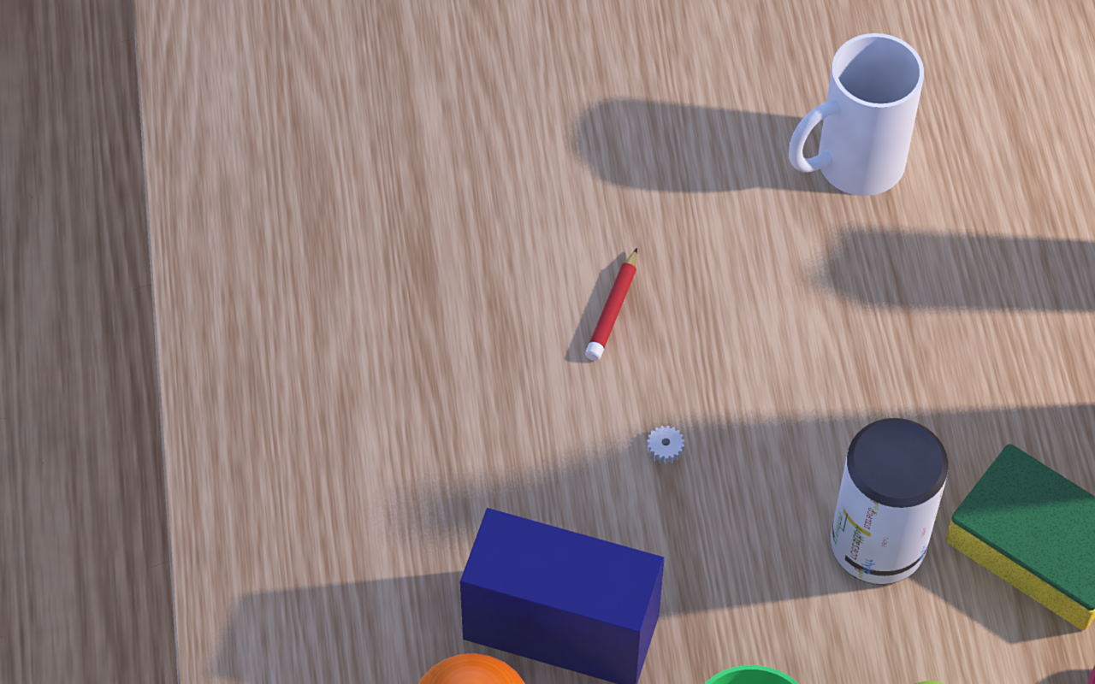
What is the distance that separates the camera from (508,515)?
5.857 feet

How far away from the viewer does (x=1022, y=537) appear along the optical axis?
1.838 metres

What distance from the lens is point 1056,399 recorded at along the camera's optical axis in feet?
6.353

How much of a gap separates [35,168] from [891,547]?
136.6 centimetres

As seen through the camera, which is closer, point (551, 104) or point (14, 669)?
point (551, 104)

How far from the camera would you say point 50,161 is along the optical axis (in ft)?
9.496

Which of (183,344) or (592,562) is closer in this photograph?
(592,562)

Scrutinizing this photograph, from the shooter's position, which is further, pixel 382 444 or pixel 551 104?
pixel 551 104

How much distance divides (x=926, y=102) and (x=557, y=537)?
0.510 m

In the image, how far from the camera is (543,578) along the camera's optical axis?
5.781ft

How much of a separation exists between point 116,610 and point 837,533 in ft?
3.277

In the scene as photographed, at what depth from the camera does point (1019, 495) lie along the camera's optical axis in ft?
6.083

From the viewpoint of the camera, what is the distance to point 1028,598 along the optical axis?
1.856m

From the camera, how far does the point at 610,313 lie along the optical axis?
6.425 ft

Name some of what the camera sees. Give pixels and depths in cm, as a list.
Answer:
- gear (662, 450): 190.4 cm
- block (560, 597): 175.5 cm

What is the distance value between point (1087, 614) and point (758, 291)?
0.341 metres

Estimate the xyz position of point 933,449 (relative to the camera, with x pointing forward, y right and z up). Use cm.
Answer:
(177.6, 25.2, -7.0)

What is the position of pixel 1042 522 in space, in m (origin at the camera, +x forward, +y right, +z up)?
(1.843, 0.335, -0.122)
